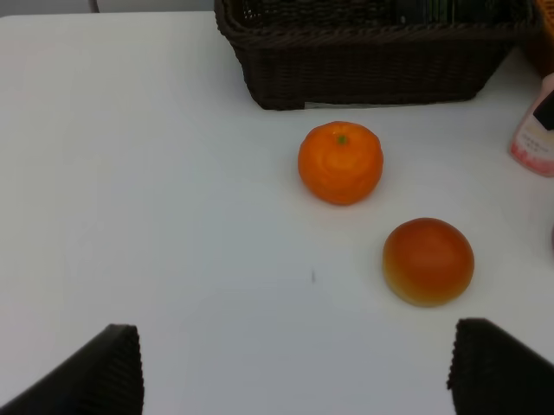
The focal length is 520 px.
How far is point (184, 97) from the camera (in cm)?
51.0
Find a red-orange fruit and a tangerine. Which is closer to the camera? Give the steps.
Red-orange fruit: at (429, 262), depth ≈ 35.5 cm
Tangerine: at (341, 162), depth ≈ 41.1 cm
Compare the depths: 35.5 < 41.1
Answer: red-orange fruit
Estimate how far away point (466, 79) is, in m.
0.480
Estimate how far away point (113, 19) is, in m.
0.581
